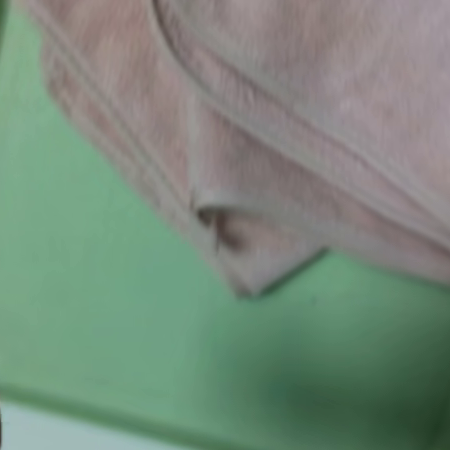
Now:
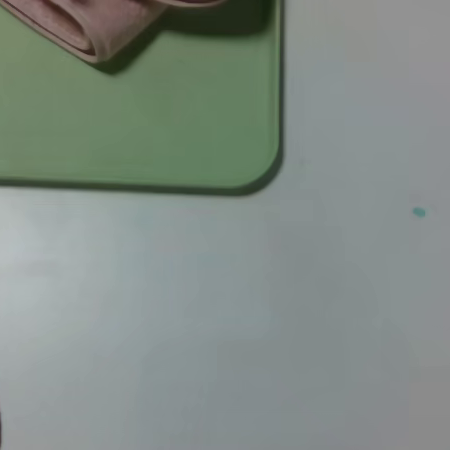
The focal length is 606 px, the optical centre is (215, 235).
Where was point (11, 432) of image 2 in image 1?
out of view
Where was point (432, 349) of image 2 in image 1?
out of view
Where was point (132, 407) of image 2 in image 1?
out of view
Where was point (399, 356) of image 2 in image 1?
out of view
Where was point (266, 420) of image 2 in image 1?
out of view
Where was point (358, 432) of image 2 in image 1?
out of view
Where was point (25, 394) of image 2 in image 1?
out of view
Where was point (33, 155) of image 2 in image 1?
[119, 400]
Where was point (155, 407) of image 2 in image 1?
out of view
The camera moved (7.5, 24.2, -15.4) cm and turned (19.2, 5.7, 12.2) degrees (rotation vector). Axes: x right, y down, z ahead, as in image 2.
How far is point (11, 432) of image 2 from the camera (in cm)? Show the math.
Same point in image 1: out of view, so can't triangulate
Depth ≈ 36.7 cm
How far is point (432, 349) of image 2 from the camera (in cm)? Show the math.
Same point in image 1: out of view, so can't triangulate
Depth ≈ 39.1 cm
